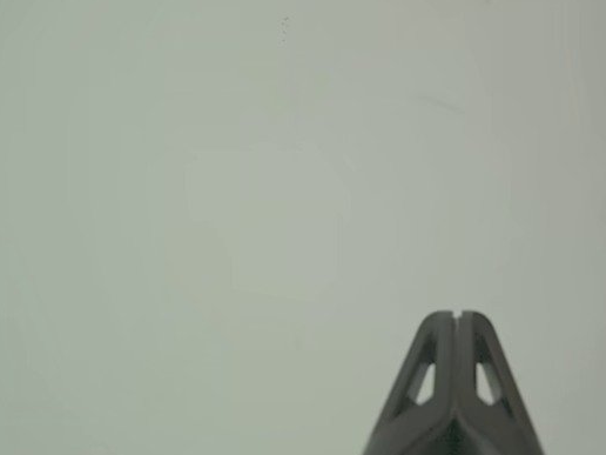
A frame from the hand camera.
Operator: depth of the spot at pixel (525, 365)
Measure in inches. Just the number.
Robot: 24.5
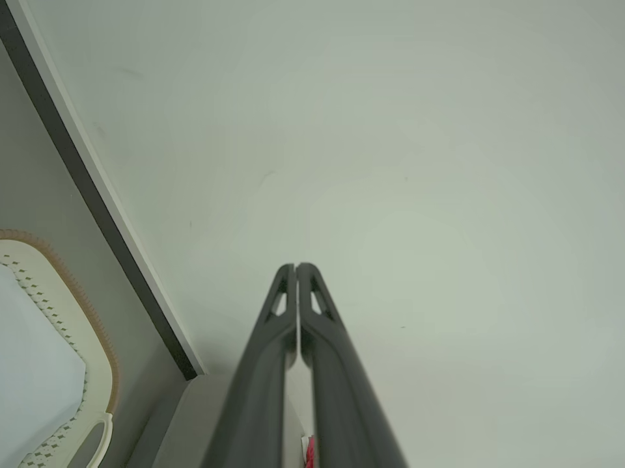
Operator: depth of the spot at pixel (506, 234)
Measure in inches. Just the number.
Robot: 24.6
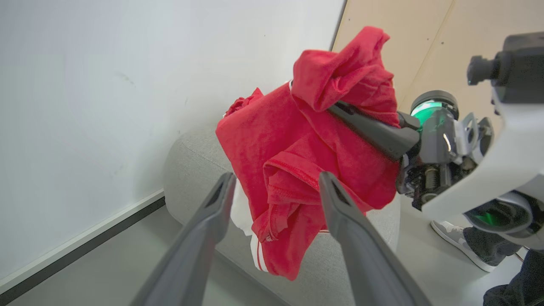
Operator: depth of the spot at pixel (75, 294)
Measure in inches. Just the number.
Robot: 18.6
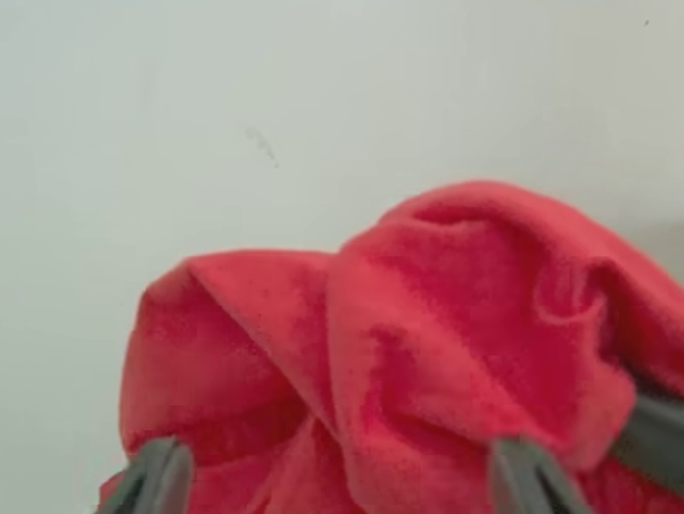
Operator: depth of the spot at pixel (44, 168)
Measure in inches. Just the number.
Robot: 22.5
